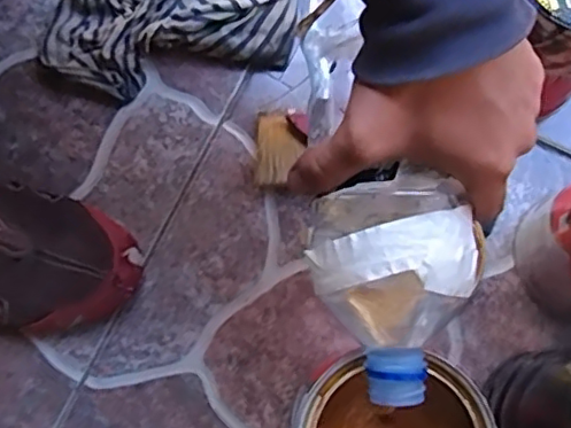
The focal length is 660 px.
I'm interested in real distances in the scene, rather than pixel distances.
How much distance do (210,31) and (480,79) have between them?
0.28 meters

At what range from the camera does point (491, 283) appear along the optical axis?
494 mm

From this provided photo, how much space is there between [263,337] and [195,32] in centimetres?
23.7

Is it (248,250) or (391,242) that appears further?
(248,250)

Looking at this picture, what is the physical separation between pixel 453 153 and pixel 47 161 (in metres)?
0.34

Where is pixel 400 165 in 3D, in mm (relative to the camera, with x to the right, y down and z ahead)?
(54, -23, 309)

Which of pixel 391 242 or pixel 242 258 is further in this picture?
pixel 242 258

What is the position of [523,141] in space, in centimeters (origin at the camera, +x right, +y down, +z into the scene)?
(10.9, -3.3, 30.3)

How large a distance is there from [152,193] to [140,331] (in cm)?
10.4

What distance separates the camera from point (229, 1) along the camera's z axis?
0.50 metres

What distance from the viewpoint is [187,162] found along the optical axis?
51.1 cm

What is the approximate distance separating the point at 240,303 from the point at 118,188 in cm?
12.9

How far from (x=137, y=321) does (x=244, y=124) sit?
0.564ft

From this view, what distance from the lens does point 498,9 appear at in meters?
0.27

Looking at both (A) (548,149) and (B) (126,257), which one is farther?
(A) (548,149)

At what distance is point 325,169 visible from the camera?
0.30 meters

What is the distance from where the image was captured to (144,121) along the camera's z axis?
0.52 m

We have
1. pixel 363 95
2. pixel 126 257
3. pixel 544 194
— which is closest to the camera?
pixel 363 95

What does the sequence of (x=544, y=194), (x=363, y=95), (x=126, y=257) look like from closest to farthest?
1. (x=363, y=95)
2. (x=126, y=257)
3. (x=544, y=194)

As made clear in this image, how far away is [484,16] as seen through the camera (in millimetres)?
263

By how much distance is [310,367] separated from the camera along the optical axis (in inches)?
18.76

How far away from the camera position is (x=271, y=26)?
20.19 inches

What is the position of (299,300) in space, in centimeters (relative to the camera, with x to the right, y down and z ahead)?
(1.0, 6.3, 48.8)
